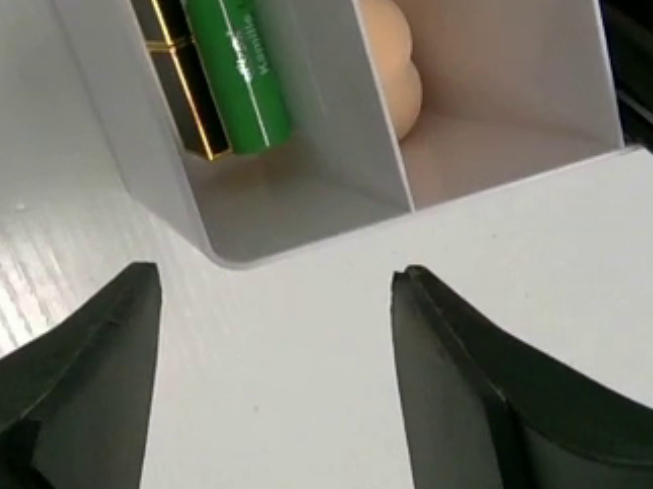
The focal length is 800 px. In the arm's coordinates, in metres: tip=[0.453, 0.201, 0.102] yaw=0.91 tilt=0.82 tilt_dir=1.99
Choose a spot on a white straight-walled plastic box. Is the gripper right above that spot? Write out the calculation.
White straight-walled plastic box: pixel (235, 227)
Where the gripper would land: (169, 219)
Error right in the image ~ 0.022 m
Error up in the image ~ -0.006 m
Image right, in the arm's axes = (cos(yaw), sin(yaw)) = (cos(0.91), sin(0.91)) = (0.614, 0.790)
Image up, in the arm's axes = (-sin(yaw), cos(yaw)) = (-0.790, 0.614)
Move = error right * image right + error up * image up = 0.022 * (0.614, 0.790) + (-0.006) * (-0.790, 0.614) = (0.018, 0.014) m
Target = tip + move = (0.453, 0.201) + (0.018, 0.014) = (0.471, 0.215) m
Distance to move = sqrt(0.018**2 + 0.014**2) = 0.023 m
Lined up (within 0.02 m)? 0.023 >= 0.02, so no
